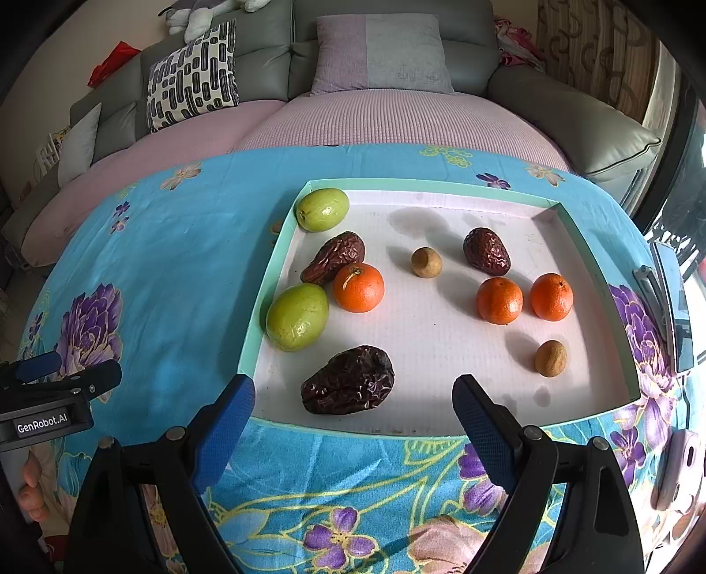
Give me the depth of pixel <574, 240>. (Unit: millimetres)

210 mm.

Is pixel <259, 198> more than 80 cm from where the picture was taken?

No.

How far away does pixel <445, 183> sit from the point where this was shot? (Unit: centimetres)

24.7 cm.

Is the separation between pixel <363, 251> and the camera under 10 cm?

No.

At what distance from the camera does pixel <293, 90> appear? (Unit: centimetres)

74.0 cm.

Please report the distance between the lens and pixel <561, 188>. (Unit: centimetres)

29.8 cm.

